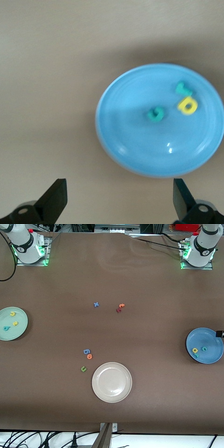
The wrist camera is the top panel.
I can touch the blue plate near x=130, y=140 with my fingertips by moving 0.008 metres right, 0.003 metres up and 0.153 metres forward.
